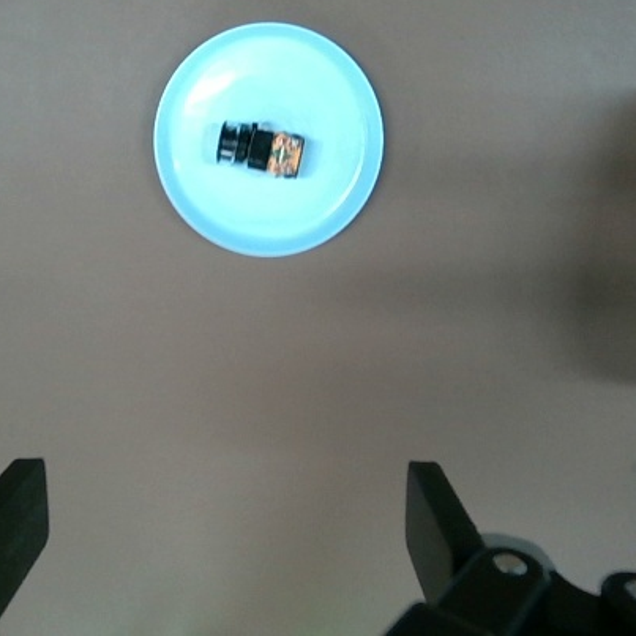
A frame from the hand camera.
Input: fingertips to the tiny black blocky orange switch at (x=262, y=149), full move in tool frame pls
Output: It's 0.8 centimetres to the right, 12.4 centimetres up and 33.2 centimetres forward.
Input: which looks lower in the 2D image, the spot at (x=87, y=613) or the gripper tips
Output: The spot at (x=87, y=613) is lower in the 2D image.
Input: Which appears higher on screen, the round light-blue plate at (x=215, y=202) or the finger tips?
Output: The round light-blue plate at (x=215, y=202) is higher in the photo.
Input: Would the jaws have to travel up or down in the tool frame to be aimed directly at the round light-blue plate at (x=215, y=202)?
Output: In the end effector's frame, pointing straight at the round light-blue plate at (x=215, y=202) requires the gripper to move up.
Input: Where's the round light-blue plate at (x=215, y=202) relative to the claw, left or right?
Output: Left, no doubt.
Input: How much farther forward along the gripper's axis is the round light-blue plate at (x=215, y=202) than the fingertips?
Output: About 36.4 centimetres.
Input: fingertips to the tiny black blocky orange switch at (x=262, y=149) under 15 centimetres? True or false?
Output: false
